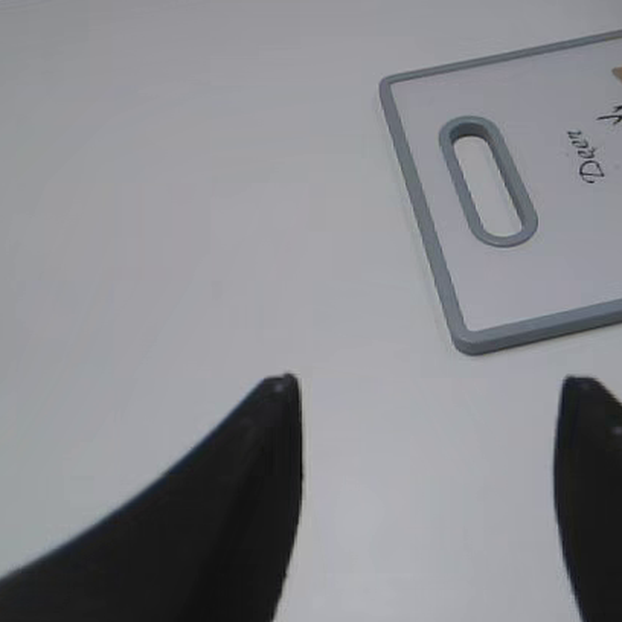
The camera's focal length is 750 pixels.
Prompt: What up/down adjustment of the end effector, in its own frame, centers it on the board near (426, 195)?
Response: Down 0.063 meters

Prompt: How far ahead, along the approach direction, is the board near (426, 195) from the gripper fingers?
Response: About 0.325 meters

